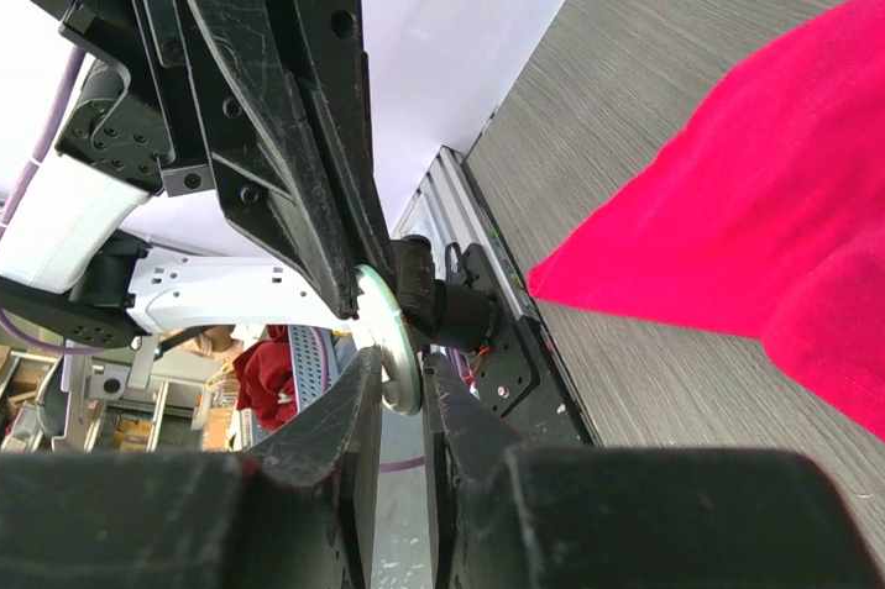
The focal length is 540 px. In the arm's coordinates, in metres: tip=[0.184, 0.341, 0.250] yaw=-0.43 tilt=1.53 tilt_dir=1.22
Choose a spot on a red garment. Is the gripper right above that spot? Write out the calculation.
Red garment: at (762, 241)
Spot straight below the gripper: (845, 480)
Offset right in the picture ~ 0.018 m, after correcting for the viewing angle (in raw pixels, the point is left of the landing spot)
Offset up in the picture ~ 0.124 m
Picture right, in the arm's axes = (cos(yaw), sin(yaw)) = (cos(-0.43), sin(-0.43)) = (0.909, -0.417)
Picture up, in the arm's axes = (-sin(yaw), cos(yaw)) = (0.417, 0.909)
Move = offset right * picture right + offset up * picture up = 0.018 * (0.909, -0.417) + 0.124 * (0.417, 0.909) = (0.068, 0.105) m
Goal = tip + move = (0.184, 0.341) + (0.068, 0.105) = (0.252, 0.446) m
Length of the move = sqrt(0.068**2 + 0.105**2) = 0.125 m
Lined up (within 0.02 m)? 0.125 >= 0.02, so no
